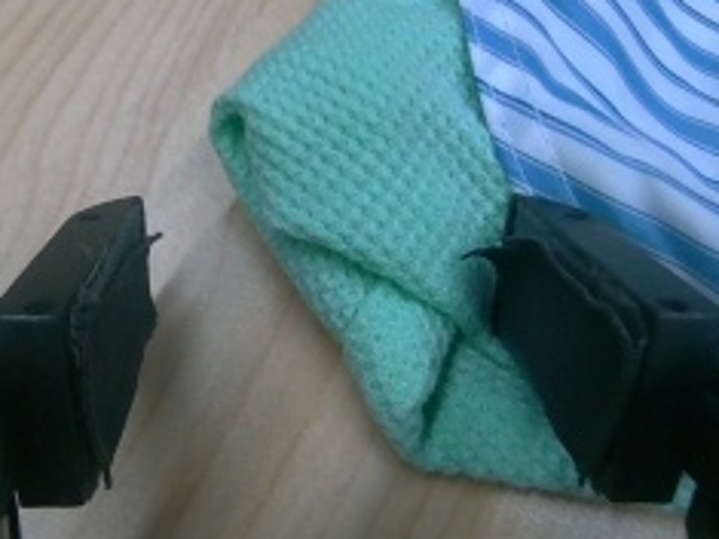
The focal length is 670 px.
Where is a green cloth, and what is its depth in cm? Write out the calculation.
Position in the image: (347, 130)
Edge pixels: (265, 236), (505, 192)
Span in pixels = √((505 - 265)² + (236 - 192)²) = 244 px
Actual span ≈ 3.4 cm
Depth = focal length · actual span / span in pixels = 670 · 3.4 / 244 = 9.3 cm
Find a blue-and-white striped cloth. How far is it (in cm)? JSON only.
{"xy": [699, 19], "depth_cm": 11.6}
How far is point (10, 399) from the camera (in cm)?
6.7
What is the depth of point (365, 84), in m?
0.09
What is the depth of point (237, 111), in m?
0.10
